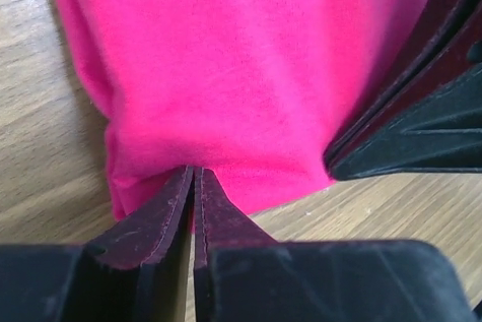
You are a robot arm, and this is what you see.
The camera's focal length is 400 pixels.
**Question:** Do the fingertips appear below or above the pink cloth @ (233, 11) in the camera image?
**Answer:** below

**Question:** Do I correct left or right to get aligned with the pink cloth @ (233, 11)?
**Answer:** right

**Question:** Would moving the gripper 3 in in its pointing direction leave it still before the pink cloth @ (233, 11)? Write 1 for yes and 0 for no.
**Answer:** 0

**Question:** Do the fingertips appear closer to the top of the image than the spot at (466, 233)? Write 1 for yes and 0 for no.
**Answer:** 1

